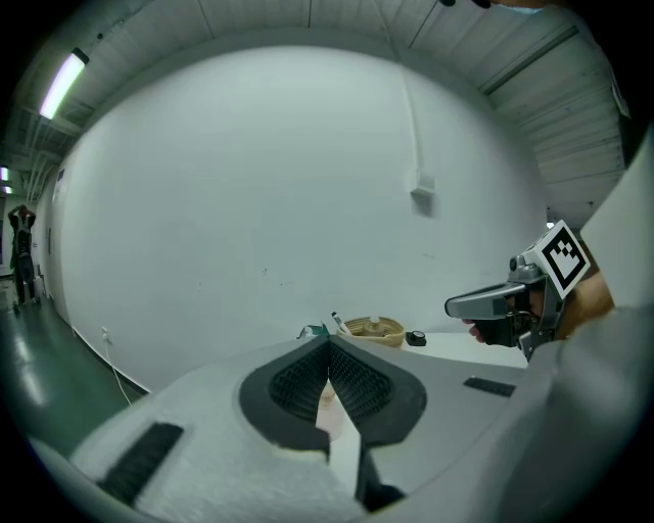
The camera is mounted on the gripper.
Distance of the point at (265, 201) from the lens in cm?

Approx. 44.6 cm.

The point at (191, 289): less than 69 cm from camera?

Yep.

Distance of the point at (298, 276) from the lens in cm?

Approx. 47.2 cm.

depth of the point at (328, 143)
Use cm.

Approx. 45.5 cm.

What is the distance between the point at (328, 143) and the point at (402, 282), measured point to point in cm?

Approx. 55.1 cm.

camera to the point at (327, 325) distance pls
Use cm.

Approx. 49.0 cm.

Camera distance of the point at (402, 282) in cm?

Approx. 51.5 cm.

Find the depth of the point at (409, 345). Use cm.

Approx. 45.4 cm.

